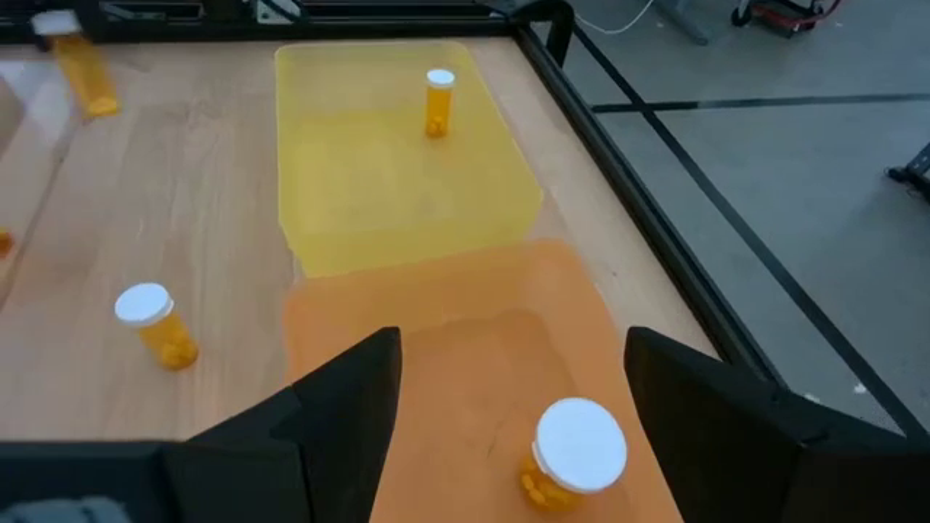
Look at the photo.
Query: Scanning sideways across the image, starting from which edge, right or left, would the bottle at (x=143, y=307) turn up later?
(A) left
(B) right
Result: (B)
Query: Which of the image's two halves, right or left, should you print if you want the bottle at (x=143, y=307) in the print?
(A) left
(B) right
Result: (A)
